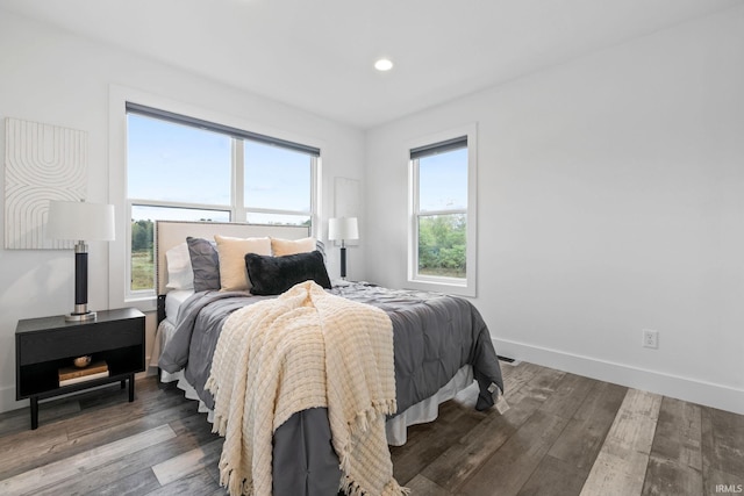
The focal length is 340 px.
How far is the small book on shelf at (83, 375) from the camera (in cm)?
215.8
